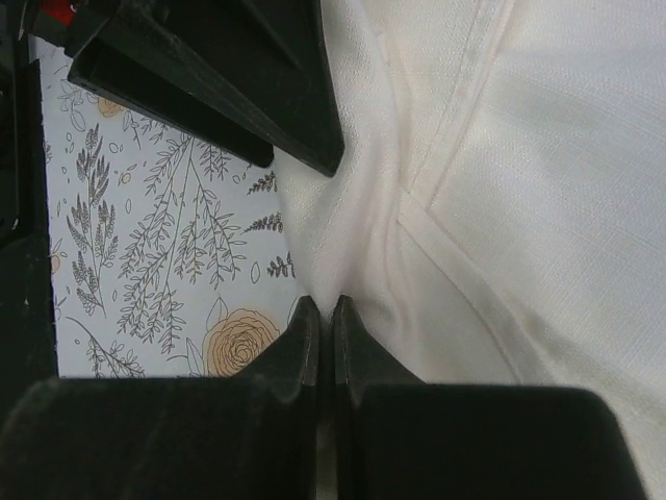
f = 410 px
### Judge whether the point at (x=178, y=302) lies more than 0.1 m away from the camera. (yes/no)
yes

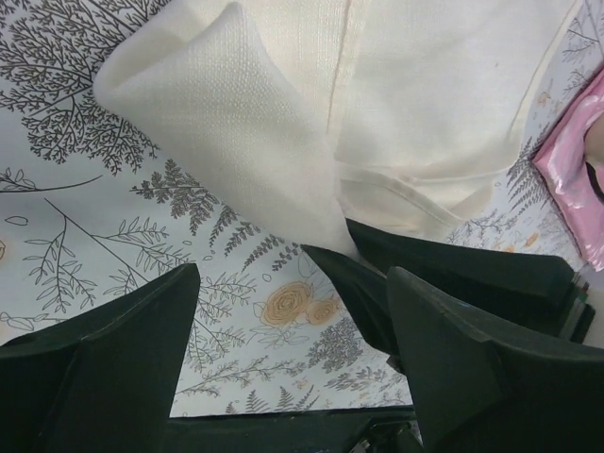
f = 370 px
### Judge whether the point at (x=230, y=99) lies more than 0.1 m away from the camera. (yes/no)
yes

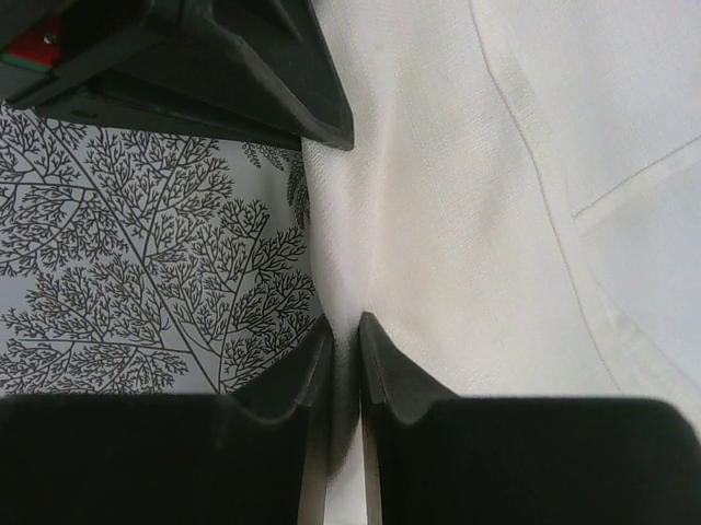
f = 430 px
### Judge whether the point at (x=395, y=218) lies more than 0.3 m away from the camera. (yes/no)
no

